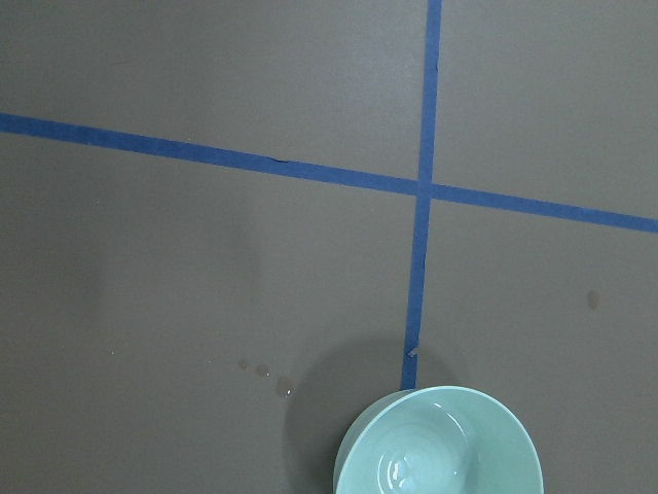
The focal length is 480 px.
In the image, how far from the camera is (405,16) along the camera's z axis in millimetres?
315

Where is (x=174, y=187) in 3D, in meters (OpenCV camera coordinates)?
(-0.089, -0.035, 0.274)

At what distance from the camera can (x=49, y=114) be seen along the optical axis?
0.262 metres

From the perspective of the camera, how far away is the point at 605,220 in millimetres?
341

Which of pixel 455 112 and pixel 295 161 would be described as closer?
pixel 295 161

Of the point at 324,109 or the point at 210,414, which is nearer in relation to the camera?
the point at 210,414

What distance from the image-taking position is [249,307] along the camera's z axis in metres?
0.280

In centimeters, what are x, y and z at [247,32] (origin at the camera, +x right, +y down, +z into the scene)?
(-5.0, -13.1, 29.0)

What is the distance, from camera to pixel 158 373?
266mm

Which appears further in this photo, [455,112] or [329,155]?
[455,112]

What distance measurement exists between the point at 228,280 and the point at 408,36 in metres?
0.196

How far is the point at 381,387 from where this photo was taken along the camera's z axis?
295mm

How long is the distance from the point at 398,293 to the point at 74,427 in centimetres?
19.8

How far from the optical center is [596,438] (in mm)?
328

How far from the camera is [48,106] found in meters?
0.262

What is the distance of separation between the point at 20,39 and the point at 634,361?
0.442 m

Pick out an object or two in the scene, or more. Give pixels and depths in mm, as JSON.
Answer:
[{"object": "bowl", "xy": [432, 449], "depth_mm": 294}]

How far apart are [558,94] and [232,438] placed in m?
0.316
